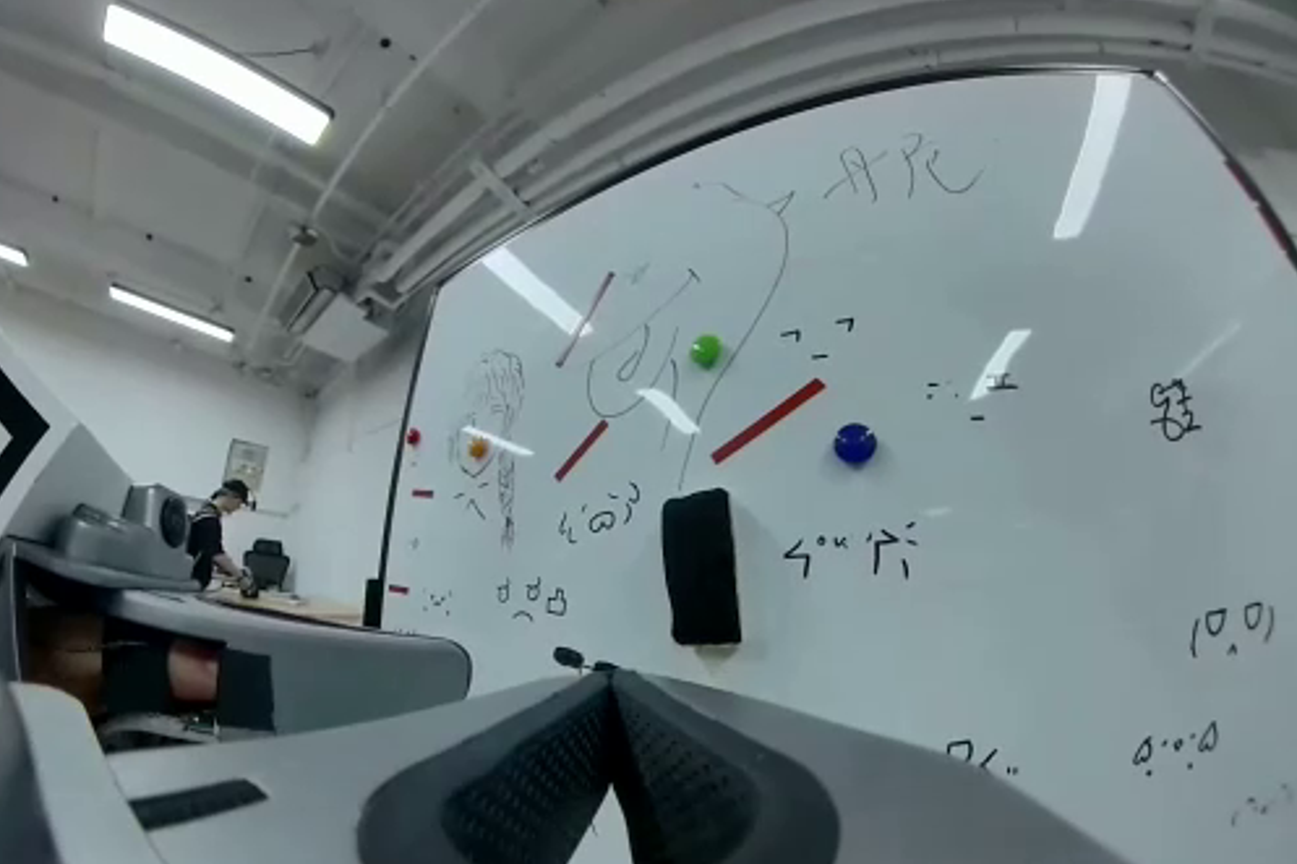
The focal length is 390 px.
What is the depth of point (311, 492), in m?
3.69
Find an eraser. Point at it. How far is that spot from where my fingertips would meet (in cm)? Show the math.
Where the fingertips would meet: at (588, 664), depth ≈ 10.7 cm
Eraser: at (700, 570), depth ≈ 28.2 cm
Forward = object depth - fingertip depth = 28.2 - 10.7 = 17.5 cm
Right of the fingertips ≈ 7.1 cm
Down from the fingertips ≈ 1.4 cm
Straight-line distance = √(forward² + right² + down²) = √(17.5² + 7.1² + 1.4²) = 18.9 cm
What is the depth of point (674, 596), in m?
0.29
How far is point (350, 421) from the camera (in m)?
3.27
